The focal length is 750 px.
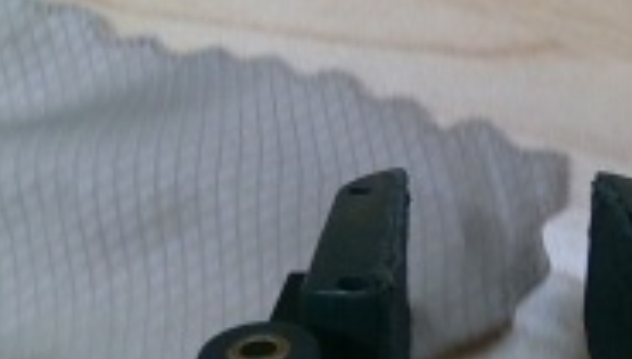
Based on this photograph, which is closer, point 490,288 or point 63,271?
point 490,288

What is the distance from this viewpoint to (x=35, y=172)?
141mm

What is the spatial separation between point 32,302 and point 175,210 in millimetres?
33

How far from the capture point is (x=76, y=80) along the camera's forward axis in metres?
0.154

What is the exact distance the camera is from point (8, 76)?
15.6 cm

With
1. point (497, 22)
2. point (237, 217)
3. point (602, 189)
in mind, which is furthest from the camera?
point (497, 22)

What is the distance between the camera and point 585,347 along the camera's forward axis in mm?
107

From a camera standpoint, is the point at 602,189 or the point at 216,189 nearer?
the point at 602,189

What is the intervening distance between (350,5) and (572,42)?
44 millimetres

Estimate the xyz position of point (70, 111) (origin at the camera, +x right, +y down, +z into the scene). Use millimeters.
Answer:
(-45, -13, 150)

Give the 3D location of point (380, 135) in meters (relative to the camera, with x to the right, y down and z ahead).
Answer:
(0.011, -0.007, 0.118)

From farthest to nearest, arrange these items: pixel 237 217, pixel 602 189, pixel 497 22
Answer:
pixel 497 22 → pixel 237 217 → pixel 602 189

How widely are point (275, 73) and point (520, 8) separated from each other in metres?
0.048

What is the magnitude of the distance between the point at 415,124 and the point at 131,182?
0.048 m

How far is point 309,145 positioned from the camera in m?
0.119

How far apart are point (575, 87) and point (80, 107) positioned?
93 mm

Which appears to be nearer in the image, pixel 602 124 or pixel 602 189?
pixel 602 189

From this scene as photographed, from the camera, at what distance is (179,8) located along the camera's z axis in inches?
6.20

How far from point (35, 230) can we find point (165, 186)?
0.098 ft

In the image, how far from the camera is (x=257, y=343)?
7.0 centimetres

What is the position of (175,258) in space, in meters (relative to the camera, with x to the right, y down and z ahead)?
(-0.020, 0.012, 0.114)

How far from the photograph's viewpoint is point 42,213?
0.450 ft

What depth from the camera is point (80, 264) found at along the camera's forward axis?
133 millimetres
